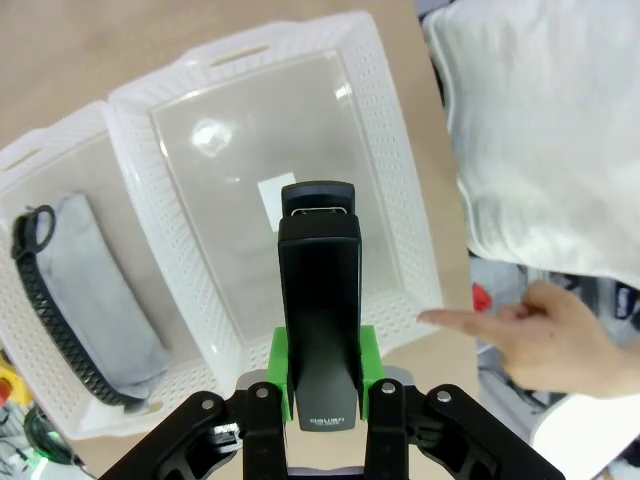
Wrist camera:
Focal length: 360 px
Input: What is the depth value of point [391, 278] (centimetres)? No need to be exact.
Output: 39 centimetres
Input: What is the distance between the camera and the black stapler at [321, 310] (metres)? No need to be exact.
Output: 0.12 metres
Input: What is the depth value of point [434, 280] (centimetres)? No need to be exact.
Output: 31 centimetres
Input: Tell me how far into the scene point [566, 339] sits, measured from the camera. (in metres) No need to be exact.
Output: 0.22 metres
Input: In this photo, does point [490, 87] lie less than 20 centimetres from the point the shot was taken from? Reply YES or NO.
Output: NO
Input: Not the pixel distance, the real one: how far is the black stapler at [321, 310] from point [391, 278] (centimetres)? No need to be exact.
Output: 28 centimetres
